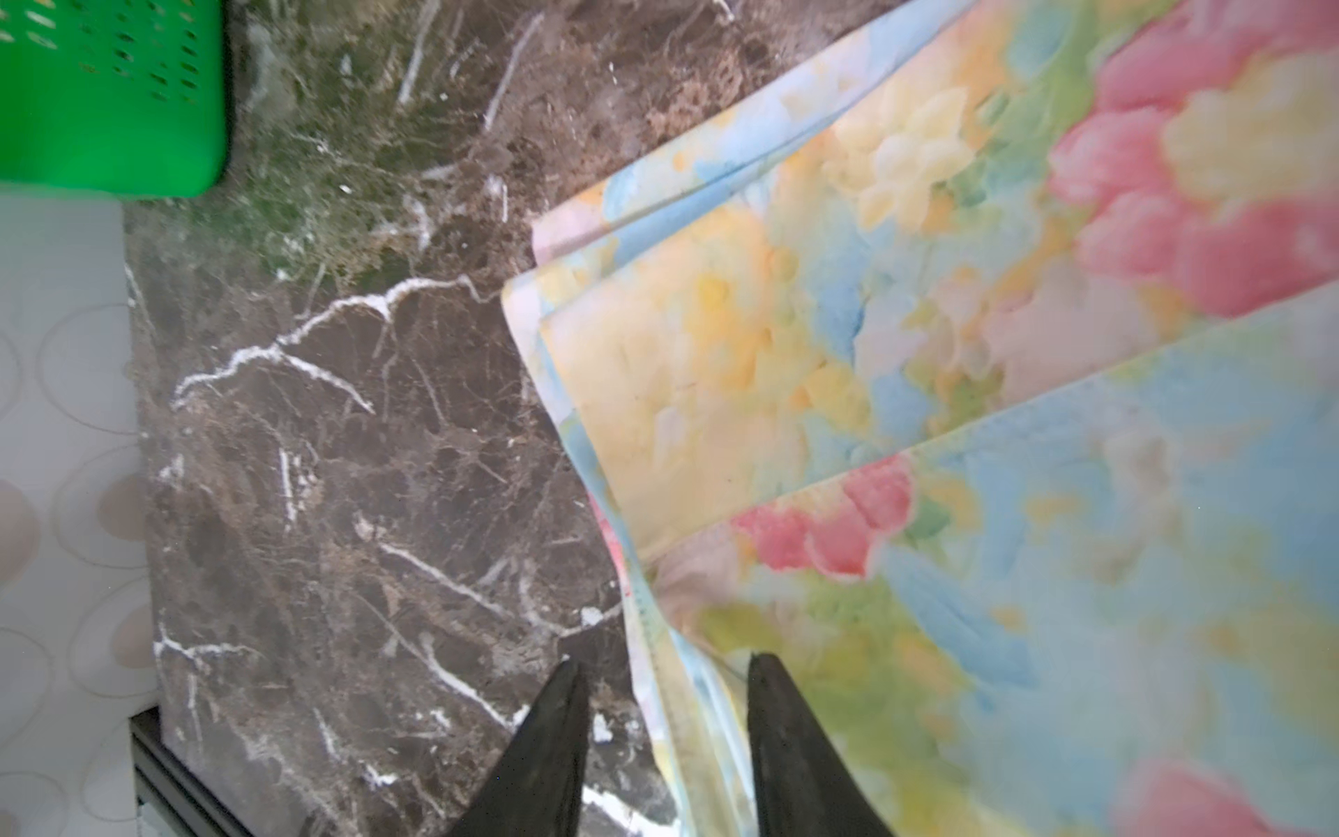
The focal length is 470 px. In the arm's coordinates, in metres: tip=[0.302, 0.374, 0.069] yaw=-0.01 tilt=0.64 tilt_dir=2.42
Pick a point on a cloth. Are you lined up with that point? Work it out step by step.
Cloth: pixel (936, 385)
Spot straight below the gripper: (713, 628)
Error right in the picture: about 0.045 m
Error up in the picture: about 0.056 m
Picture right, in the arm's axes = (cos(yaw), sin(yaw)) = (cos(-0.01), sin(-0.01)) = (1.000, -0.010)
Picture up, in the arm's axes = (-sin(yaw), cos(yaw)) = (0.010, 1.000)
Move = error right * picture right + error up * picture up = 0.045 * (1.000, -0.010) + 0.056 * (0.010, 1.000) = (0.046, 0.056) m
New position = tip + move = (0.302, 0.374) + (0.046, 0.056) = (0.348, 0.430) m
Distance to move = sqrt(0.046^2 + 0.056^2) = 0.072 m
Lined up (within 0.02 m)? 0.072 >= 0.02, so no
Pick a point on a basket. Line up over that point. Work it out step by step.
Basket: pixel (118, 129)
Spot straight below the gripper: (713, 628)
Error right in the picture: about -0.292 m
Error up in the picture: about 0.169 m
Picture right, in the arm's axes = (cos(yaw), sin(yaw)) = (cos(-0.01), sin(-0.01)) = (1.000, -0.010)
Picture up, in the arm's axes = (-sin(yaw), cos(yaw)) = (0.010, 1.000)
Move = error right * picture right + error up * picture up = -0.292 * (1.000, -0.010) + 0.169 * (0.010, 1.000) = (-0.290, 0.172) m
New position = tip + move = (0.302, 0.374) + (-0.290, 0.172) = (0.012, 0.546) m
Distance to move = sqrt((-0.290)^2 + 0.172^2) = 0.337 m
Lined up before moving (within 0.02 m)? 0.337 >= 0.02, so no
